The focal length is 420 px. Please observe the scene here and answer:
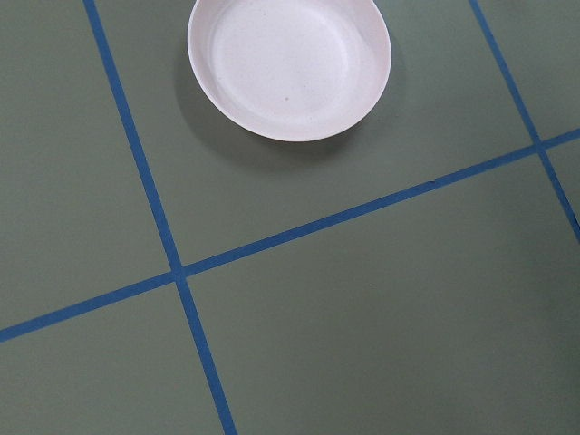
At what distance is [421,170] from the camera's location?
1.431 ft

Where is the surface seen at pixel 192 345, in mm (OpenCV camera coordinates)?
(-87, 113, 376)

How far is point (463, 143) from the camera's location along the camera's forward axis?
448 millimetres

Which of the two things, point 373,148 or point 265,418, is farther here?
point 373,148

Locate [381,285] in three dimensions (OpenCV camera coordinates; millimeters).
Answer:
(89, 64, 410)

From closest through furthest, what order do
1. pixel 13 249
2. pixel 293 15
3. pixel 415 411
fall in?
pixel 13 249 → pixel 415 411 → pixel 293 15

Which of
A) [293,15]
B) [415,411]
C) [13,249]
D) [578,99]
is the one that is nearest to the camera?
[13,249]

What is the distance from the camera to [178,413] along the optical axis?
1.198 feet

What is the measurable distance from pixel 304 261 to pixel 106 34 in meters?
0.29

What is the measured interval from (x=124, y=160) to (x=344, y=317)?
0.836 ft

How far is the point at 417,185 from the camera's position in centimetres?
43.3

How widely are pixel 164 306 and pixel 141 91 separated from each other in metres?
0.21

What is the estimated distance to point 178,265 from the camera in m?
0.39

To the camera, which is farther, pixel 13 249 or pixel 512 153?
pixel 512 153

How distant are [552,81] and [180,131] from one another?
417mm

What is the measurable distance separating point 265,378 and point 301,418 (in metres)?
0.05

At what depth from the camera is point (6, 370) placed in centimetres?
35.2

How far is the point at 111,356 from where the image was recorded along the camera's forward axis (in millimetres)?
365

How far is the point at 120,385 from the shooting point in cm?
36.2

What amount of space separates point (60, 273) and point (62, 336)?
55mm

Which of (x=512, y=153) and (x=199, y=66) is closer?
(x=199, y=66)

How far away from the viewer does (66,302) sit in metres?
0.37

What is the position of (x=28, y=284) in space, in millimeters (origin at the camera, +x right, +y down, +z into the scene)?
(-228, 56, 365)
